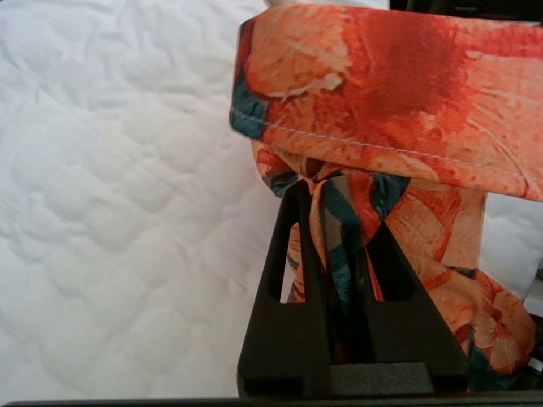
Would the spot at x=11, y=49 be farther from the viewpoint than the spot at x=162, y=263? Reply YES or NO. YES
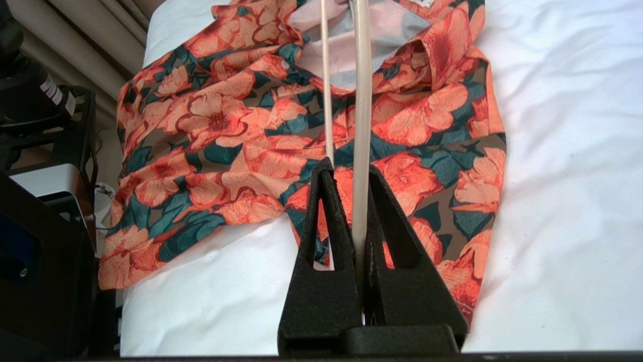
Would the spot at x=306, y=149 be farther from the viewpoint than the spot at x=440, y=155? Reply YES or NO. YES
